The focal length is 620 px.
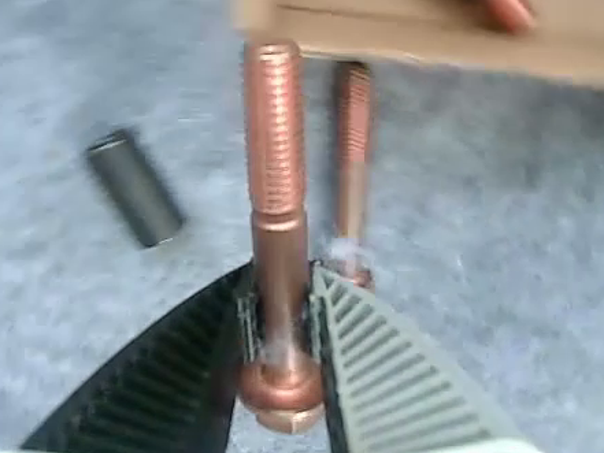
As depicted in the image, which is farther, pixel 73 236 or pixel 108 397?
pixel 73 236

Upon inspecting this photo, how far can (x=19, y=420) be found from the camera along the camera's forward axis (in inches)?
9.24

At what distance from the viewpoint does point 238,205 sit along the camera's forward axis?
19.9cm

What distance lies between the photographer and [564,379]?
0.23 meters

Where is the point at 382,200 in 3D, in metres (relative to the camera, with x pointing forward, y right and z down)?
(0.199, 0.026, -0.008)

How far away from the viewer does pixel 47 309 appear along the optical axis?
215 millimetres

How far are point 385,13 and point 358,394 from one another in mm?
116

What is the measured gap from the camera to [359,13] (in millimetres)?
171

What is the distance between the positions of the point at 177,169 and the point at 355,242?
2.43 inches

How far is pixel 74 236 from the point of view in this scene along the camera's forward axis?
0.20 metres

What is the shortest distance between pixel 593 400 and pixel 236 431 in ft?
0.43

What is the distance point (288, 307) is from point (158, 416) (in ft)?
0.12

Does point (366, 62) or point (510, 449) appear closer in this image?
point (510, 449)

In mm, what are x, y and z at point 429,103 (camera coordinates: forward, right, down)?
(185, 38, -37)

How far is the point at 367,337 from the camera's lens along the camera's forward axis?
0.348ft

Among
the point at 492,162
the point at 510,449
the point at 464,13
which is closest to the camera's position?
the point at 510,449

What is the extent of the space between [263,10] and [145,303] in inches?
4.78

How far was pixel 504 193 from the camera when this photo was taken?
7.77 inches

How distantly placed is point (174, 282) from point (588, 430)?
161 millimetres

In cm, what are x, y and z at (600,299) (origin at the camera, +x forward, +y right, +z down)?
(21.3, 10.1, 2.4)

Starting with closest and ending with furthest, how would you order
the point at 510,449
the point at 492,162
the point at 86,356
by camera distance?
the point at 510,449 < the point at 492,162 < the point at 86,356

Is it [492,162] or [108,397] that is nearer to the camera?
[108,397]

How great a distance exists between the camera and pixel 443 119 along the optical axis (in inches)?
7.38
